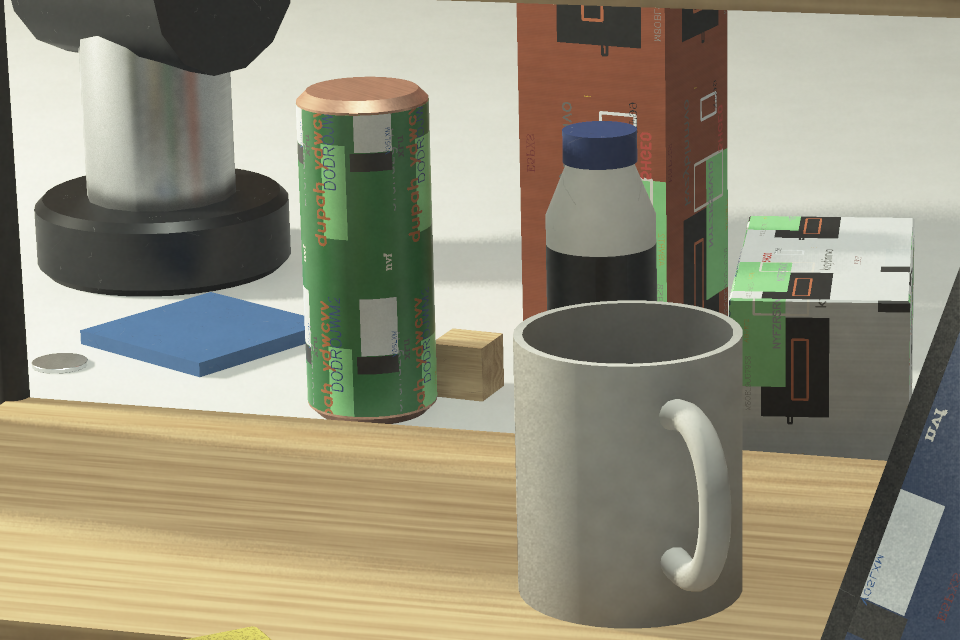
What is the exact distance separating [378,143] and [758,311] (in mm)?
170

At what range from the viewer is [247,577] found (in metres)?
1.093

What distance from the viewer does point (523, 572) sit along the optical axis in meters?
1.063

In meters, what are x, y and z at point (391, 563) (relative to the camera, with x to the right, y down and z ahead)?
(-0.030, 0.083, 1.102)

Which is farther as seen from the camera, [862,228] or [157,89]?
[157,89]

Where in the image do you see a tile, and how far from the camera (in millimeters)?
(200,334), 1408 millimeters

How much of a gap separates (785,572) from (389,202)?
26.8cm

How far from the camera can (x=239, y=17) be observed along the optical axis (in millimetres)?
1484

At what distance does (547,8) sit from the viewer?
1.354 m

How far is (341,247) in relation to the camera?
1278mm

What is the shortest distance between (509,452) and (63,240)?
0.361 m

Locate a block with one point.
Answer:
(469, 364)

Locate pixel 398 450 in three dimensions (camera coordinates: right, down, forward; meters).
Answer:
(-0.031, 0.049, 1.217)

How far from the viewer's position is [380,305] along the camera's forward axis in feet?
4.210

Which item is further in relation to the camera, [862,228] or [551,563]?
[862,228]

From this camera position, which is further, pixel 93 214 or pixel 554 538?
pixel 93 214

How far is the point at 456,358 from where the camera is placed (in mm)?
1327

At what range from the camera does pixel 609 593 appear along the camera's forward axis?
1.038 meters

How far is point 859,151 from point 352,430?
0.566 metres
